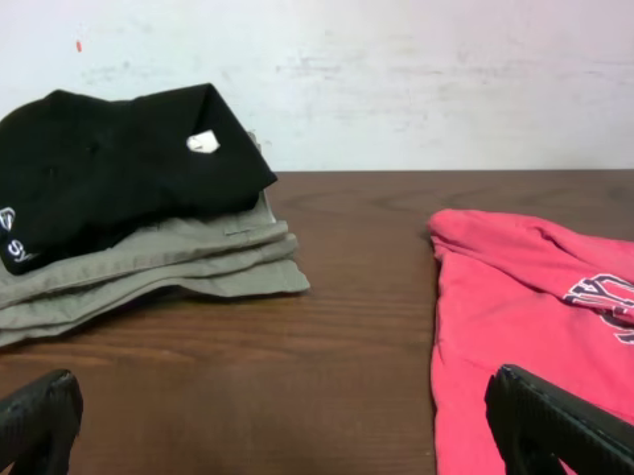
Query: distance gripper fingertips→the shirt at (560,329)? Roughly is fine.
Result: 34 cm
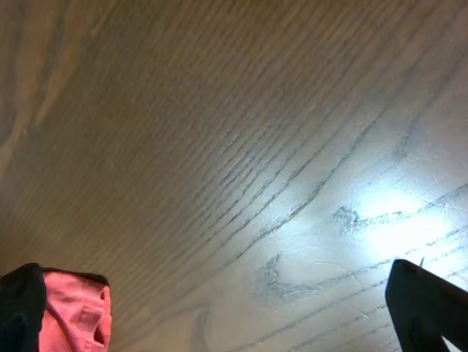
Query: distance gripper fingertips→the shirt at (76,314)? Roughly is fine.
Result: 25 cm
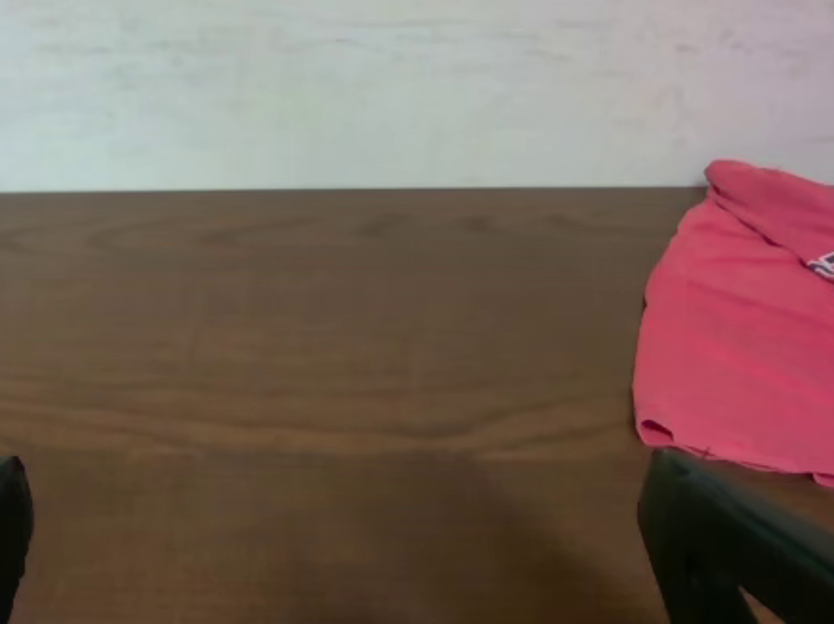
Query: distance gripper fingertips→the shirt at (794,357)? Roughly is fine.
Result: 39 cm
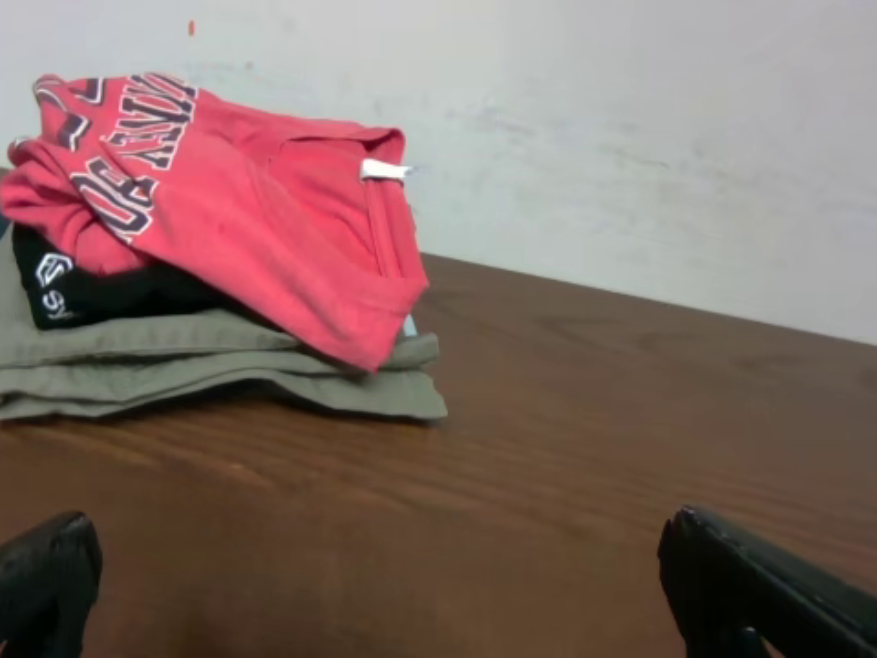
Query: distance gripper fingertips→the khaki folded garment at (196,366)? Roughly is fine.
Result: 24 cm
